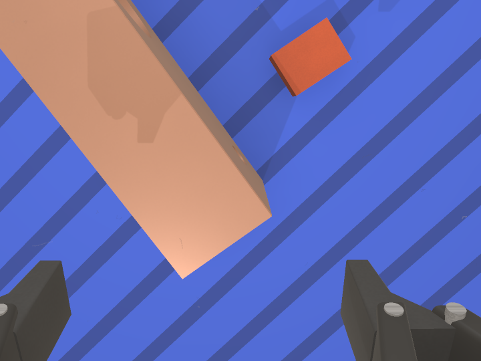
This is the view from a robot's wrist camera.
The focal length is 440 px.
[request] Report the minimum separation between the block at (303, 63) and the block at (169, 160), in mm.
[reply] 47 millimetres
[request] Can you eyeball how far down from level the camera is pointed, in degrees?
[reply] 80 deg
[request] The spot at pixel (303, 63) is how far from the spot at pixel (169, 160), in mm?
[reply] 111 millimetres
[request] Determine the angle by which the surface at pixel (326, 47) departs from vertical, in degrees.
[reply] 90 deg
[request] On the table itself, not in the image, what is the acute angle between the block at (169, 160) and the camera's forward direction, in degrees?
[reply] 38 deg
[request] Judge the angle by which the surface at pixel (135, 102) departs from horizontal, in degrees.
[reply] 0 deg
